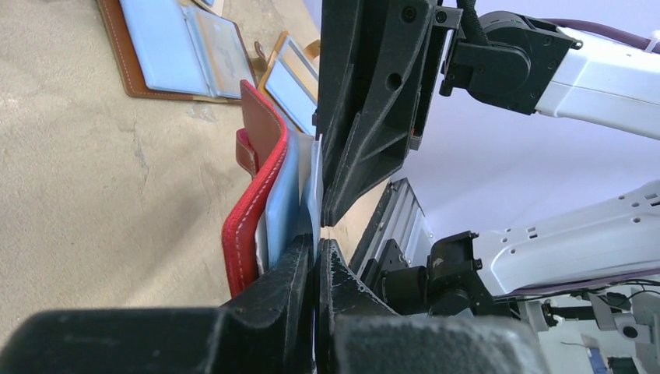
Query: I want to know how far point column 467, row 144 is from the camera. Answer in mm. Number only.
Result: 639
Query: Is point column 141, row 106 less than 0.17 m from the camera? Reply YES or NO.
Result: NO
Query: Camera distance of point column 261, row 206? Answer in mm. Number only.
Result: 103
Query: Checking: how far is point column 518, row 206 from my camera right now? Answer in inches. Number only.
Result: 25.7
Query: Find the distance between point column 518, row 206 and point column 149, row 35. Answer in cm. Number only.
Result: 65.8
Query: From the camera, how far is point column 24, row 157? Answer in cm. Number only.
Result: 19.1
